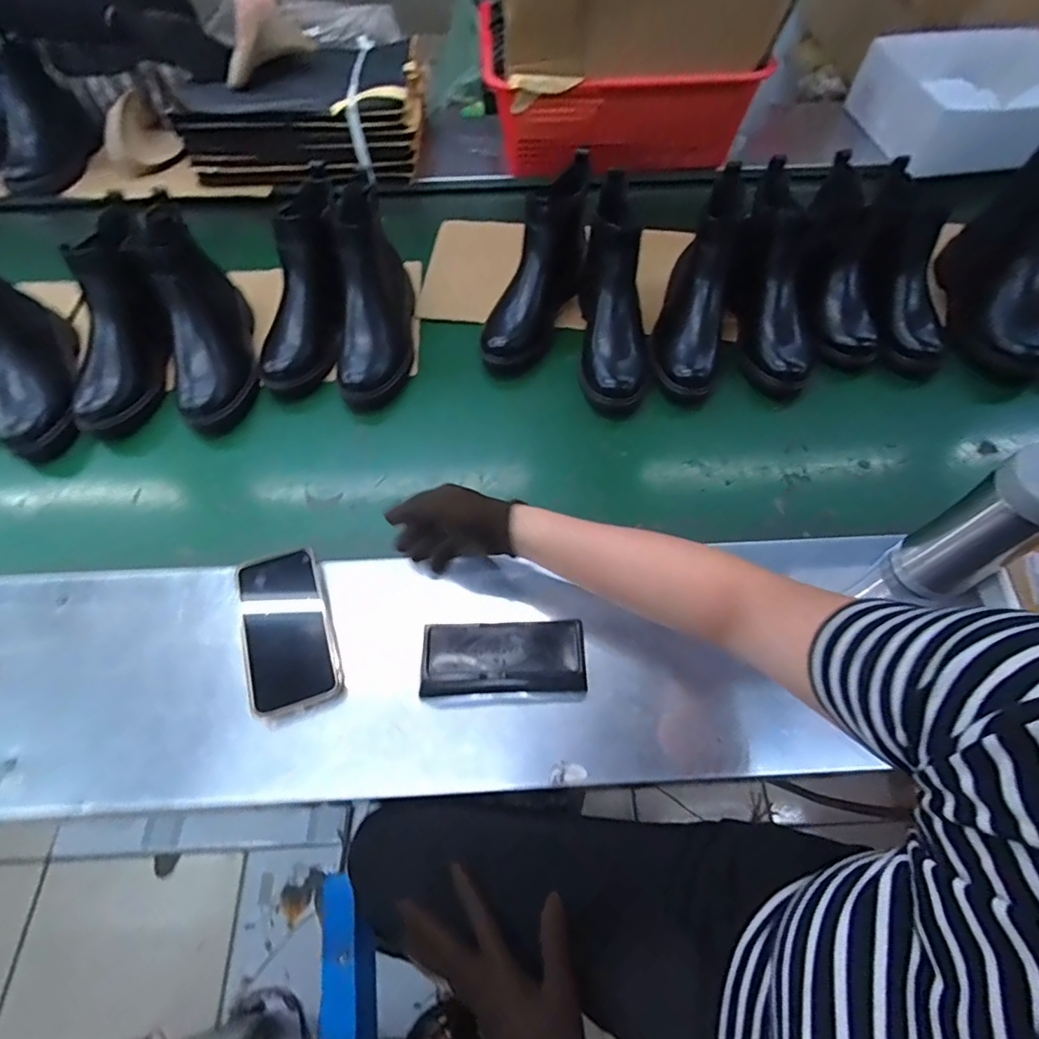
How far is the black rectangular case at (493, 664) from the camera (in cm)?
50.1
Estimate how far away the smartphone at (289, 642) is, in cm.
52.4
